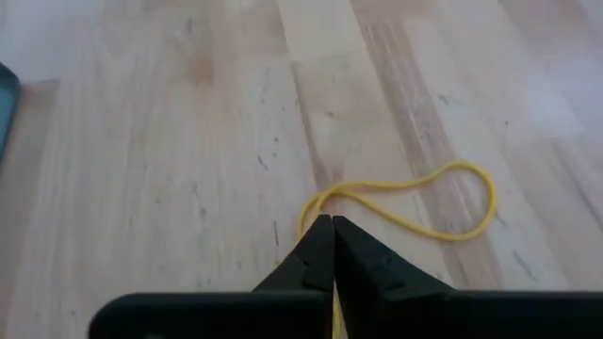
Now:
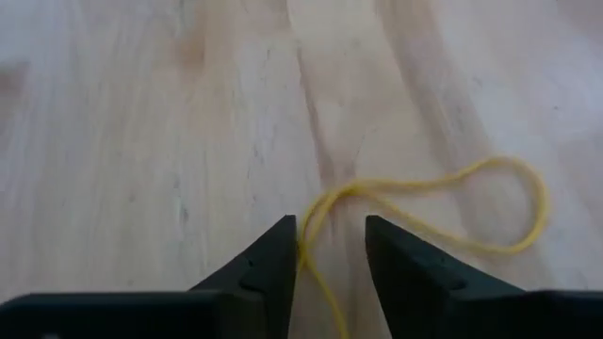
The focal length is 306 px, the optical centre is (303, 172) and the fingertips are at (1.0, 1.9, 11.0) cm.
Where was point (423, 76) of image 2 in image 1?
[401, 96]
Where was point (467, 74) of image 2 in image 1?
[437, 94]
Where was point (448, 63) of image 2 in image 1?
[421, 84]
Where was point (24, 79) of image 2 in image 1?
[56, 93]
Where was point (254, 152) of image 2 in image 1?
[259, 159]
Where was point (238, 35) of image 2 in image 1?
[242, 55]
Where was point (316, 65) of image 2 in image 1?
[310, 84]
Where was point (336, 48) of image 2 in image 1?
[328, 69]
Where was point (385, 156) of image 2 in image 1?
[368, 162]
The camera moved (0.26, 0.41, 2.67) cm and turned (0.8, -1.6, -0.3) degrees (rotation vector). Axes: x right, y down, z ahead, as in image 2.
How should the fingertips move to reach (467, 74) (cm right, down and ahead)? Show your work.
Same point in image 1: (437, 94)
Lens distortion: small
With the camera's turn undone = (437, 94) rotated by (-0.8, 1.6, 0.3) degrees = (447, 98)
Parallax in y = 98 - 74 = 24 px
Pixels from centre = 98 - 172 = -74 px
Depth = (focal length * move down - pixels from centre * move ahead) / parallax = (306 * 0.41 - (-74) * 2.67) / 24 = (125.46 - (-197.58)) / 24 = 323.04 / 24 = 13.5 cm
Right of the camera = (x - centre x) * depth / focal length = (467 - 303) * 13.5 / 306 = 7.2 cm
Down from the camera = (y - centre y) * depth / focal length = (74 - 172) * 13.5 / 306 = -4.3 cm
From the fingertips = (right, down, depth) - fingertips = (7.2, -4.3, 13.5) - (1.0, 1.9, 11.0) = (6.2, -6.2, 2.5) cm
Would closing now pinch that exact spot? no
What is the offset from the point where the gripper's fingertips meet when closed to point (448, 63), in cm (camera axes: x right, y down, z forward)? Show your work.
Same point in image 1: (421, 84)
Lens distortion: small
With the camera's turn undone = (421, 84) rotated by (-0.8, 1.6, 0.3) degrees = (431, 88)
Parallax in y = 88 - 63 = 25 px
Pixels from centre = 88 - 172 = -84 px
Depth = (focal length * move down - pixels from centre * move ahead) / parallax = (306 * 0.41 - (-84) * 2.67) / 25 = (125.46 - (-224.28)) / 25 = 349.74 / 25 = 14.0 cm
Right of the camera = (x - centre x) * depth / focal length = (448 - 303) * 14.0 / 306 = 6.6 cm
Down from the camera = (y - centre y) * depth / focal length = (63 - 172) * 14.0 / 306 = -5.0 cm
From the fingertips = (right, down, depth) - fingertips = (6.6, -5.0, 14.0) - (1.0, 1.9, 11.0) = (5.6, -6.9, 3.0) cm
Would closing now pinch that exact spot? no
